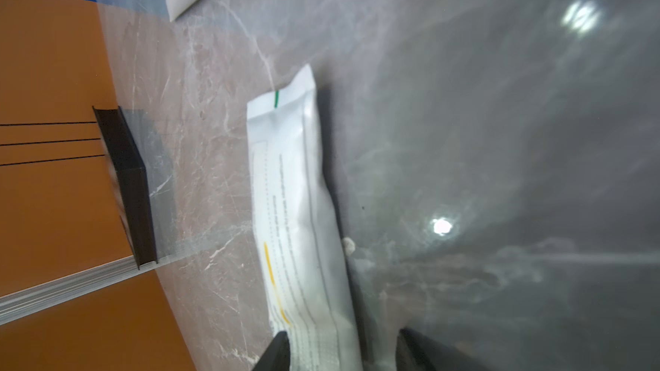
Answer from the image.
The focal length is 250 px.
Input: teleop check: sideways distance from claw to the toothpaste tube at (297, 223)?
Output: Left 18 mm.
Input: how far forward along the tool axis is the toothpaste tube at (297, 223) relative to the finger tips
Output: ~17 mm.
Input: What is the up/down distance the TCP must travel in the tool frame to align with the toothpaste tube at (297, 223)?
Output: Up 40 mm.
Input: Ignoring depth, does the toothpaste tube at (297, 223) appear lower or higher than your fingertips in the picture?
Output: Higher.
